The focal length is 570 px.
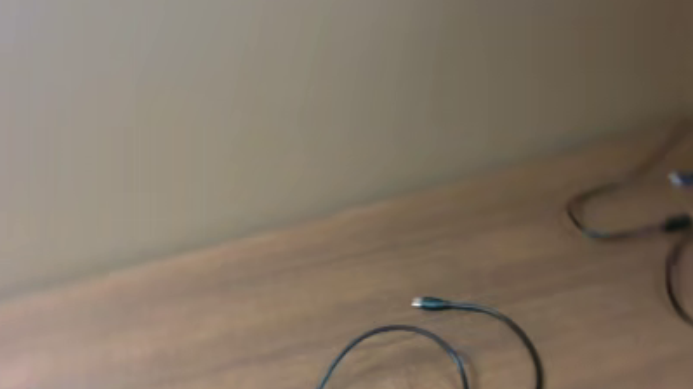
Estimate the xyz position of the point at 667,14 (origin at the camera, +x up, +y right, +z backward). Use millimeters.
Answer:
(196, 351, -631)

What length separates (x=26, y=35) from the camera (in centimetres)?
53.9

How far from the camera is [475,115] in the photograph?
64.0cm

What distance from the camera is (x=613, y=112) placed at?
0.663 meters

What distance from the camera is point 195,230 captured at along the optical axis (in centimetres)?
63.7

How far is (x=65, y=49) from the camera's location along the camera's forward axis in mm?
549

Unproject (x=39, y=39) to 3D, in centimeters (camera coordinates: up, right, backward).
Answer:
(15.2, -30.0, -54.2)

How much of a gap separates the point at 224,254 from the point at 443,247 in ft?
0.778

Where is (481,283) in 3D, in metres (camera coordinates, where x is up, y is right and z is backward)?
(-0.072, 0.108, -0.454)

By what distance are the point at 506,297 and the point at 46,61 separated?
48.5 cm

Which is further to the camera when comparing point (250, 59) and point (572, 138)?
point (572, 138)

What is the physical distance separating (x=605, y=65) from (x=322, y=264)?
1.280ft

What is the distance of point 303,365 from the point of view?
40.7cm

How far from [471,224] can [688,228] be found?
6.99 inches

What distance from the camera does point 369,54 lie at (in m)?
0.598

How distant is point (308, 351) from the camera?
0.421 meters

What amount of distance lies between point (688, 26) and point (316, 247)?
0.478 metres

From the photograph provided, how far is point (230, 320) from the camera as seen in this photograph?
1.593 ft

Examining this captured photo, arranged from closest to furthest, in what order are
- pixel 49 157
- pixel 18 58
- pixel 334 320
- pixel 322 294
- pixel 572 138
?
pixel 334 320, pixel 322 294, pixel 18 58, pixel 49 157, pixel 572 138

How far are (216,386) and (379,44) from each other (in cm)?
37.6

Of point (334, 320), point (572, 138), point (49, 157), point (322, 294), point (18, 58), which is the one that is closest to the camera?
point (334, 320)

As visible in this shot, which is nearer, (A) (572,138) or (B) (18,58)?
(B) (18,58)

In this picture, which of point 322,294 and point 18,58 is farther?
point 18,58
